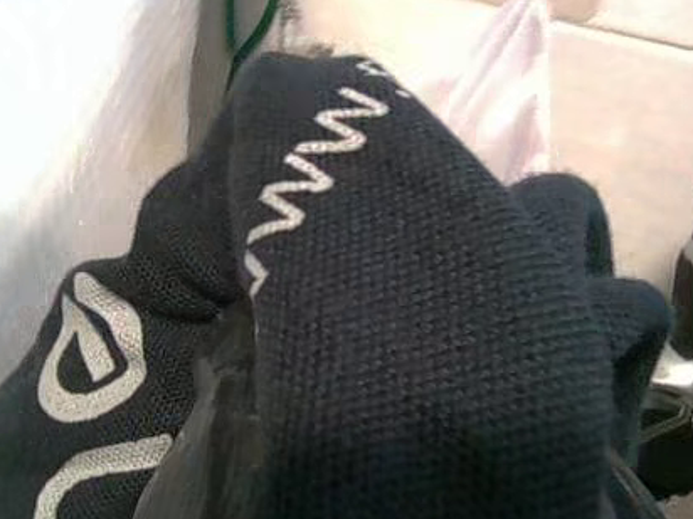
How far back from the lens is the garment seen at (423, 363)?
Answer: It's roughly 5.9 cm from the lens.
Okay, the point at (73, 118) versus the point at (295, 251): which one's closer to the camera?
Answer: That would be the point at (295, 251).
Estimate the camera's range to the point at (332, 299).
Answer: Somewhere near 6.1 cm.
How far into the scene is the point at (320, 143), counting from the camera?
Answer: Somewhere near 7.2 cm.
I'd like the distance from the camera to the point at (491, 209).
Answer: That's 6.6 cm.
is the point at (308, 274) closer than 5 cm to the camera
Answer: No
